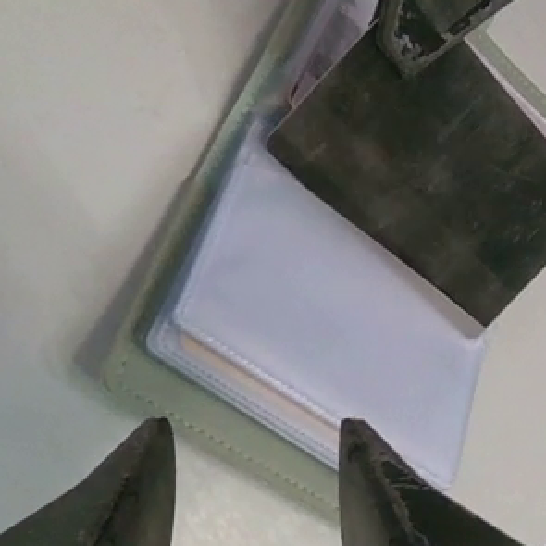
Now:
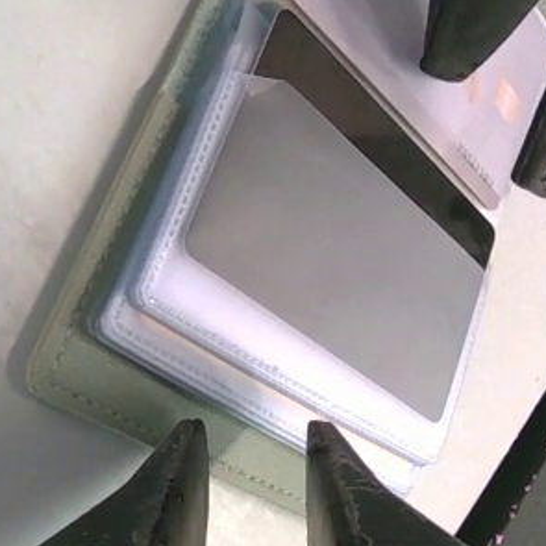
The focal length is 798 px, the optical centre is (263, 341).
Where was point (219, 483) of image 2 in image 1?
[269, 489]
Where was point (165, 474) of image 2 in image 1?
on the gripper
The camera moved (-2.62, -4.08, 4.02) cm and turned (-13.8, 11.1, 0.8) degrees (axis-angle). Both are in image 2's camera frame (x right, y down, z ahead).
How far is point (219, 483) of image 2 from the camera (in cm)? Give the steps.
Match in image 1: (269, 489)
Lens distortion: small
With the camera's turn undone = (269, 489) rotated by (13.8, -11.1, -0.8) degrees = (114, 296)
Shift in y = 296 - 483 = -187 px
Pixels from centre = 296 - 341 = -45 px
Depth = (focal length * move down - pixels from centre * move ahead) / shift = (798 * (-4.08) - (-45) * 4.02) / (-187) = (-3255.84 - (-180.9)) / (-187) = -3074.94 / (-187) = 16.4 cm
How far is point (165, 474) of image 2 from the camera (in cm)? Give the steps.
Match in image 1: it moves with the camera, so can't triangulate
Estimated depth ≈ 11.3 cm
